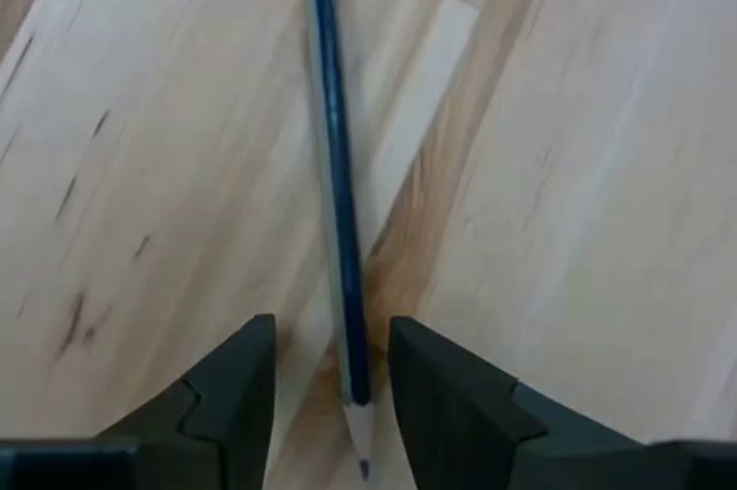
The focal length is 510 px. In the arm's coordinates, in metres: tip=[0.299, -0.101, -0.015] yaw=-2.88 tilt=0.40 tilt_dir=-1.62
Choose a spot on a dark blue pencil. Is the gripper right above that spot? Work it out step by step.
Dark blue pencil: pixel (337, 220)
Where the gripper would land: (341, 342)
Error right in the picture ~ -0.001 m
Error up in the picture ~ 0.026 m
Picture right, in the arm's axes = (cos(yaw), sin(yaw)) = (cos(-2.88), sin(-2.88)) = (-0.966, -0.259)
Picture up, in the arm's axes = (-sin(yaw), cos(yaw)) = (0.259, -0.966)
Move = error right * picture right + error up * picture up = -0.001 * (-0.966, -0.259) + 0.026 * (0.259, -0.966) = (0.008, -0.025) m
Target = tip + move = (0.299, -0.101) + (0.008, -0.025) = (0.307, -0.126) m
Length of the move = sqrt(0.008**2 + (-0.025)**2) = 0.026 m
Lined up (within 0.02 m)? 0.026 >= 0.02, so no
